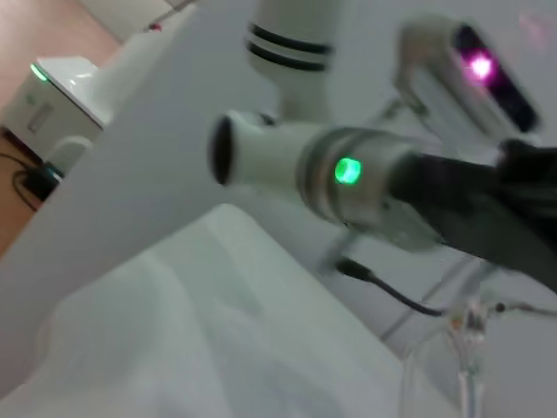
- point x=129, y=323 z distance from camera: 458 millimeters.
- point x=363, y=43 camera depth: 751 millimeters.
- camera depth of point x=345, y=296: 807 millimeters.
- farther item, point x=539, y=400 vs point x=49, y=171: Point x=49, y=171.
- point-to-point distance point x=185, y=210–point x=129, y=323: 382 millimeters.
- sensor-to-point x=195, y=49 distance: 793 millimeters.
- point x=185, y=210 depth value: 833 millimeters.
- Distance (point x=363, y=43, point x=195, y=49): 180 millimeters.
